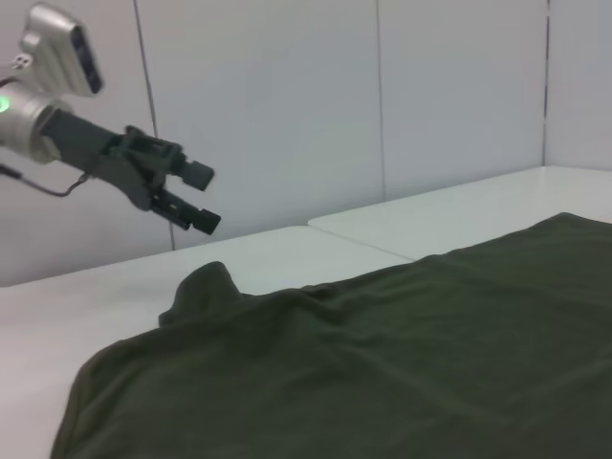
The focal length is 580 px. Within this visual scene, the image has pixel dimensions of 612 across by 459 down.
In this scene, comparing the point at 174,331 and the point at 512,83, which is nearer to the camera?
the point at 174,331

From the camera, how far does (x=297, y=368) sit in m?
0.46

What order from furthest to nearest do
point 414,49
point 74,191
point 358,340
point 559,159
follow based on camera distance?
point 559,159 → point 414,49 → point 74,191 → point 358,340

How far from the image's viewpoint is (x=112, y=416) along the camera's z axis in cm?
42.0

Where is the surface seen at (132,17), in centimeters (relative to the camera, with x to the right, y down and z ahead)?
(-23.9, -28.5, 78.2)

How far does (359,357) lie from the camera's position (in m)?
0.47

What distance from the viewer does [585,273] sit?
0.62 m

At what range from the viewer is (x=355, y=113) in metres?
0.99

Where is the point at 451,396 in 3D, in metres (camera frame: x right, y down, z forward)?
(0.098, 0.116, 0.409)

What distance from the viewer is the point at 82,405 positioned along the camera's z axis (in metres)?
0.44

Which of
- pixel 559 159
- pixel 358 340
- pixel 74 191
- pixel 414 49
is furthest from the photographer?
pixel 559 159

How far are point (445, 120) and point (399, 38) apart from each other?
0.18 metres

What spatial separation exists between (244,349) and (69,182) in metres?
0.43

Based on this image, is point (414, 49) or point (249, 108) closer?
point (249, 108)

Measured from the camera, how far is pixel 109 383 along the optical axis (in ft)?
1.52

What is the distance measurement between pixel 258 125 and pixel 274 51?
116 millimetres

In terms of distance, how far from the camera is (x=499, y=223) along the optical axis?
845 millimetres

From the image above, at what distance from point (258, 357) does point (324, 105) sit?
1.887 ft

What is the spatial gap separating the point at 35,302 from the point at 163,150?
261mm

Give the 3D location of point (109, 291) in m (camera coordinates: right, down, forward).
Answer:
(-0.240, 0.072, 0.692)

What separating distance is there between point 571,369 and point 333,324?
199mm

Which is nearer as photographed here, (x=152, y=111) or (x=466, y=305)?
(x=466, y=305)

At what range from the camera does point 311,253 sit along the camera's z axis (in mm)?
779
